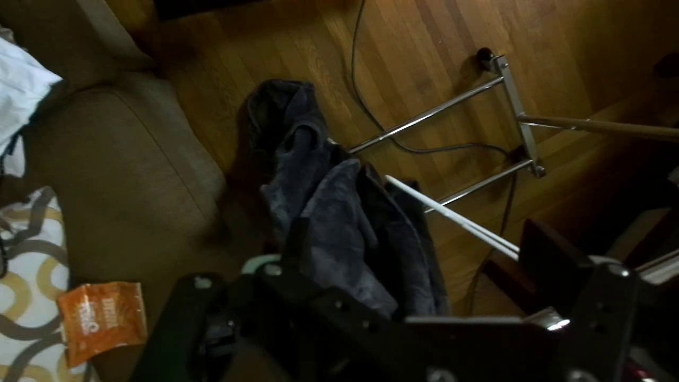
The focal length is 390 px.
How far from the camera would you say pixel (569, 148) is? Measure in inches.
approx. 51.6 inches
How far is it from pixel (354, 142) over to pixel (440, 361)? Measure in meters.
approx. 1.153 meters
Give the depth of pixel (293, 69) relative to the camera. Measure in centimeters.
approx. 115.3 centimeters
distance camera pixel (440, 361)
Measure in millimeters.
approx. 74 millimeters
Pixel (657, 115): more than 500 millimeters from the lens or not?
yes
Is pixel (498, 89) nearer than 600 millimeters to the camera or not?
no
